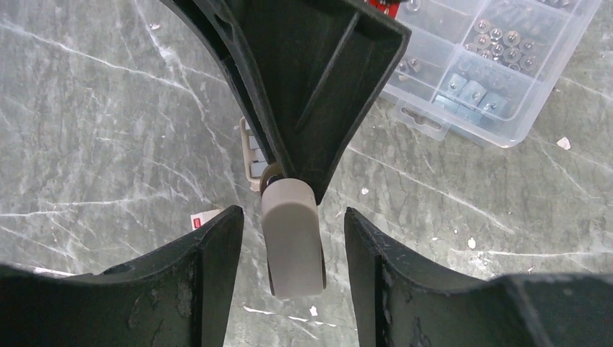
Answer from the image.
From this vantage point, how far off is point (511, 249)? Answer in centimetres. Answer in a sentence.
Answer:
Looking through the camera, point (511, 249) is about 24.5 cm away.
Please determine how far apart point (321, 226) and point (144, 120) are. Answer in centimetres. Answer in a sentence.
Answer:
As the crow flies, point (321, 226) to point (144, 120) is 20.4 cm.
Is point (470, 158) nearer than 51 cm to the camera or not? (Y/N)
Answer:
Y
